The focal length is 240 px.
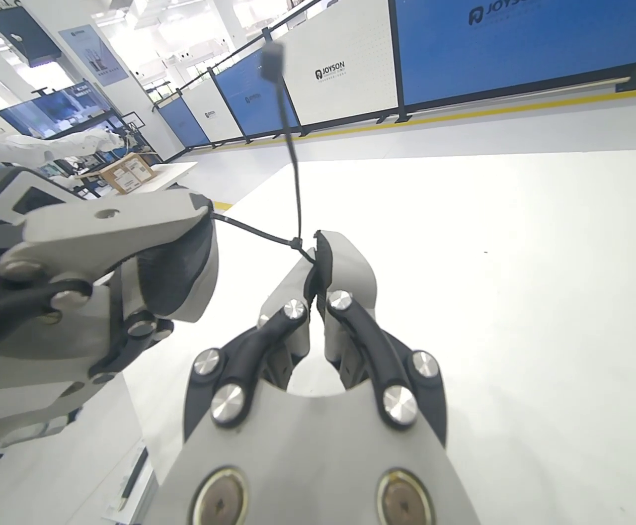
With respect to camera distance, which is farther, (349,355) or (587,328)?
(587,328)

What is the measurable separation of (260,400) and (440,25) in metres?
2.428

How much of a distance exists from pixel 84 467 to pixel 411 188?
1.731m

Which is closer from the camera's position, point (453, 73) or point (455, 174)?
point (455, 174)

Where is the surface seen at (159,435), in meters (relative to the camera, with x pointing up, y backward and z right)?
(-0.193, -0.233, -0.173)

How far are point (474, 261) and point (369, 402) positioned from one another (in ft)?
0.825

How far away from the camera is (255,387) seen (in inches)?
2.50

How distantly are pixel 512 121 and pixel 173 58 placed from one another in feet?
16.801

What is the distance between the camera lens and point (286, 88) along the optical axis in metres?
2.483

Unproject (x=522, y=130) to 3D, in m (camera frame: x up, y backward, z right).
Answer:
(0.767, -1.415, 1.253)

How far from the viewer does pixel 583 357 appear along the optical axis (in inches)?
6.67

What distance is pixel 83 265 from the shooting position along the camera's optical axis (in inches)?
2.78

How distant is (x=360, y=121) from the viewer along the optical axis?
7.831ft

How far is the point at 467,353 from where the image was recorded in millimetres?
196

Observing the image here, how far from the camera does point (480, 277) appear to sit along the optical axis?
24.0cm

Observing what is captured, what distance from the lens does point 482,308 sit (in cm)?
21.7

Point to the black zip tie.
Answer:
[296,199]

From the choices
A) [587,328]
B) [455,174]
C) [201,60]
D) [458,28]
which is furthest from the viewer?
[201,60]
